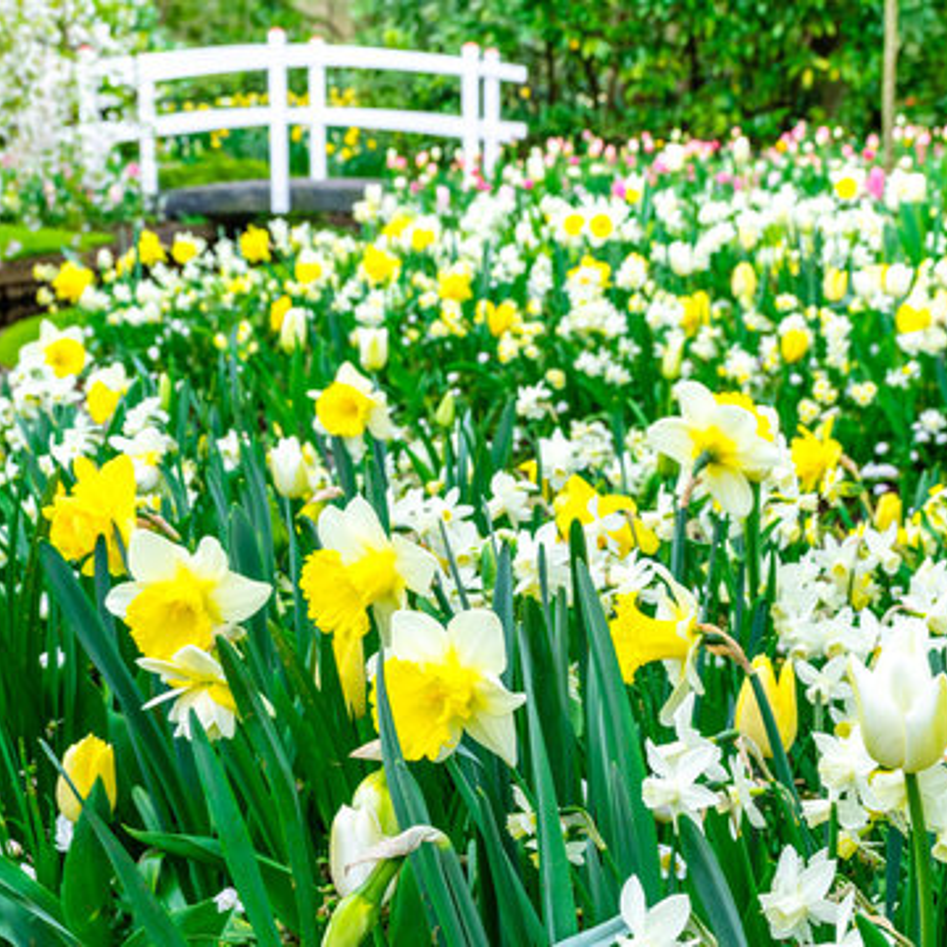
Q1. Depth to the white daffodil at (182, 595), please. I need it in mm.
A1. Close to 1259 mm.

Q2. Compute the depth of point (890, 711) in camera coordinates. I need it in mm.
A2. Depth: 1164 mm.

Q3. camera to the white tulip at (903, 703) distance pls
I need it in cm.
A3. Approximately 116.5 cm.

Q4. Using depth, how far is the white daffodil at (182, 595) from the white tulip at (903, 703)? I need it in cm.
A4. 40.1 cm

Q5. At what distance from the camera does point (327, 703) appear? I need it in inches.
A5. Somewhere near 52.0 in.

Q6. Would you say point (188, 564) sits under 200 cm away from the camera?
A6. Yes

